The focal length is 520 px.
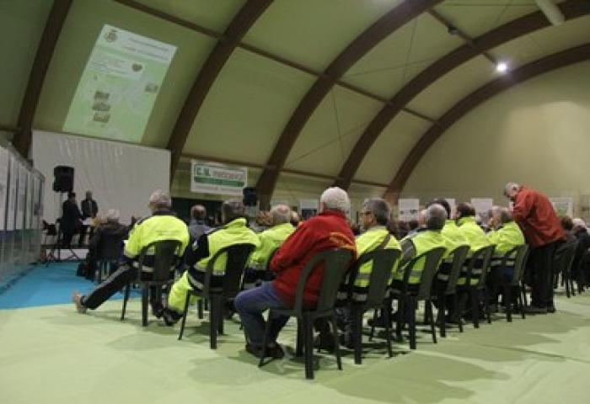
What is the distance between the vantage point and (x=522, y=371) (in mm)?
3342

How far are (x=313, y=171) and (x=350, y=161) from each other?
1474 millimetres

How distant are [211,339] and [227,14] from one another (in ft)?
30.5

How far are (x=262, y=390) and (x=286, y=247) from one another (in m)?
0.86

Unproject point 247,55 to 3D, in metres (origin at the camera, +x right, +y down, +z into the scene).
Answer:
(-1.17, -3.58, 12.80)

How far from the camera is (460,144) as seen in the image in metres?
18.9

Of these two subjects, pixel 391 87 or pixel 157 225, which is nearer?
pixel 157 225

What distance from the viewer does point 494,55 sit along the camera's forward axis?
1616cm

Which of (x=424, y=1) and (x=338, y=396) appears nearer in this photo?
(x=338, y=396)

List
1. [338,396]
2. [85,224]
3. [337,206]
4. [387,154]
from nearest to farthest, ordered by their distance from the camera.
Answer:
1. [338,396]
2. [337,206]
3. [85,224]
4. [387,154]

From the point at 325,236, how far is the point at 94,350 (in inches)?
72.8

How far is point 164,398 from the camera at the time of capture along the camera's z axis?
2674mm

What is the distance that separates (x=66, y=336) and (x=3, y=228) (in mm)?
2609

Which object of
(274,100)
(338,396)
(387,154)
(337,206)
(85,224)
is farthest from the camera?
(387,154)

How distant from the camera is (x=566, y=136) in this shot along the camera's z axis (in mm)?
16906

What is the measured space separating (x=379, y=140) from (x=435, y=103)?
7.48ft

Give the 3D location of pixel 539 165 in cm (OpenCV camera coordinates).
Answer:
(810, -122, 1734)

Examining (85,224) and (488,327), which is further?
(85,224)

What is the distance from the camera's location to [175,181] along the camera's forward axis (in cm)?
1441

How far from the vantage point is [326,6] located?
12.2m

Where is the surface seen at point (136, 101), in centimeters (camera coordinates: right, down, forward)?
(-366, -232, 1202)

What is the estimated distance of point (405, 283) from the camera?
4184mm

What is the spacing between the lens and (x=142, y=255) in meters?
4.49
